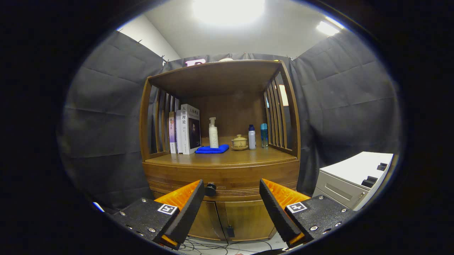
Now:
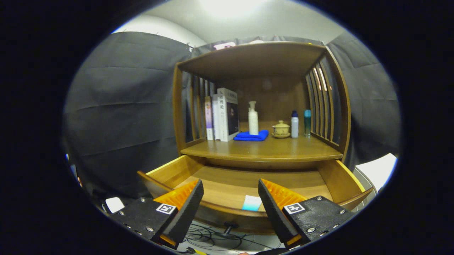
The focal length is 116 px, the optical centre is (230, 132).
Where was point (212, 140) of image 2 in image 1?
[175, 154]
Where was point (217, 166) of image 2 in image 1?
hidden
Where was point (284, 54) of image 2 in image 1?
[245, 72]
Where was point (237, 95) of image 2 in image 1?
[199, 112]
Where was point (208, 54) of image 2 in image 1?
[178, 70]
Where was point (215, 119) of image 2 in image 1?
[178, 133]
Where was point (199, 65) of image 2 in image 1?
[168, 80]
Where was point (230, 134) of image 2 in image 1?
[191, 147]
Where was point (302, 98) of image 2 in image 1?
[259, 112]
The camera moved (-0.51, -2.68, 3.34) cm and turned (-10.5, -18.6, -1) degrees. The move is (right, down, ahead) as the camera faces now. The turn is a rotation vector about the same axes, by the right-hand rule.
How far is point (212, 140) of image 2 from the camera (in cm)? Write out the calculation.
Match in image 1: (175, 154)
Lens distortion: too large to triangulate
Depth ≈ 51.2 cm
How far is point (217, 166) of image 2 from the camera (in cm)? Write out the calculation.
Match in image 1: hidden, so can't triangulate
Depth ≈ 44.4 cm
